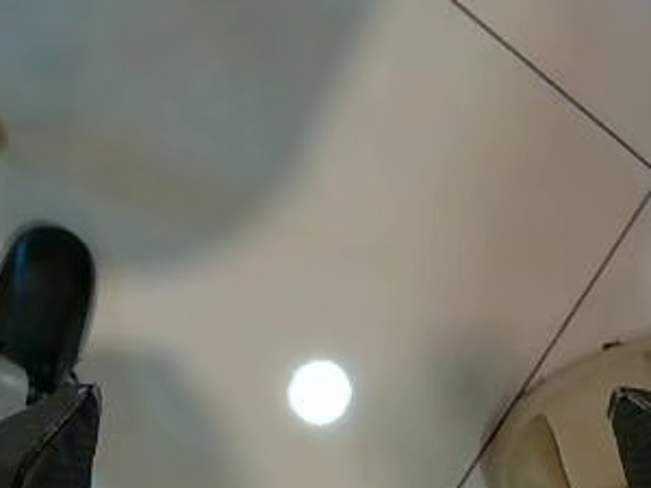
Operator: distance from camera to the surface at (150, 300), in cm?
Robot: 64.1 centimeters.
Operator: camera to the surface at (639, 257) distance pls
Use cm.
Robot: 75.1 centimeters.
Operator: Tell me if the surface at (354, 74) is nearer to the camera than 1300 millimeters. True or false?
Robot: True.
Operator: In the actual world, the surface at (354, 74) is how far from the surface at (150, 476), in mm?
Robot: 340 millimeters.
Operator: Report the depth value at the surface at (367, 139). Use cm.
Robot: 67.5 centimeters.
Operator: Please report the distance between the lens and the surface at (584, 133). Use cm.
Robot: 73.0 centimeters.
